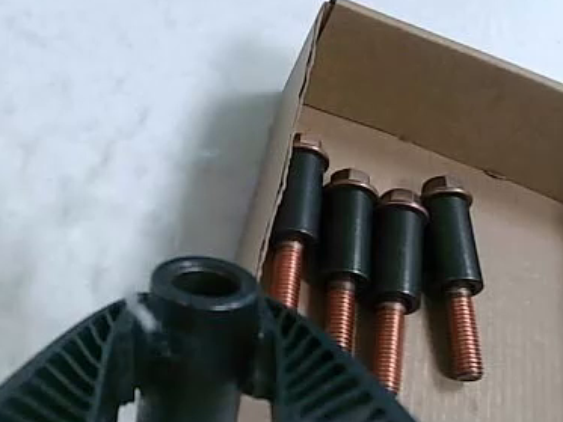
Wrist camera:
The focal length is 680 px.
Estimate the distance between the camera and the black sleeve at pixel (189, 401).
[a] 12 cm
[b] 39 cm
[c] 22 cm
Answer: [a]
How far is the black sleeve at pixel (189, 401) located from the spot at (408, 223)?
[a] 48 cm
[b] 25 cm
[c] 13 cm
Answer: [c]
Work out how far the spot at (541, 8) is from the spot at (317, 398).
[a] 23 cm
[b] 33 cm
Answer: [b]
How far off is the spot at (2, 58) from whoever took this picture?
[a] 13 cm
[b] 48 cm
[c] 6 cm
[d] 24 cm
Answer: [d]
